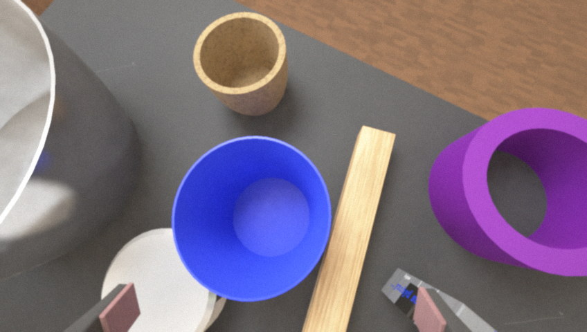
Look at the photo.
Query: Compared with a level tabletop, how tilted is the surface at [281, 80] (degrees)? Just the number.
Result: 87
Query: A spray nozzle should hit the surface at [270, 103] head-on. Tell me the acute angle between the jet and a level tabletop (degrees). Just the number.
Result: 10
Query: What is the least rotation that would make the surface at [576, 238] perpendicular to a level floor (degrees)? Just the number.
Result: 0
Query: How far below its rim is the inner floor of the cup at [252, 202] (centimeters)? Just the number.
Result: 6.9
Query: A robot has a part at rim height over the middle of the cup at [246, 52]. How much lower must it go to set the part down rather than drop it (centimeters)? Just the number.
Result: 5.1
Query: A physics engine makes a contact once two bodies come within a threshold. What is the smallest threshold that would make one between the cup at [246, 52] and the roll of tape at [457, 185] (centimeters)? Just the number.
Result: 13.9
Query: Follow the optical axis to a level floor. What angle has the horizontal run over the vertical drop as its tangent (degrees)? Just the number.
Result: 14
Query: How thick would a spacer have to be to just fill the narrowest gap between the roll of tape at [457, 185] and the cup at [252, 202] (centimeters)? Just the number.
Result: 9.1
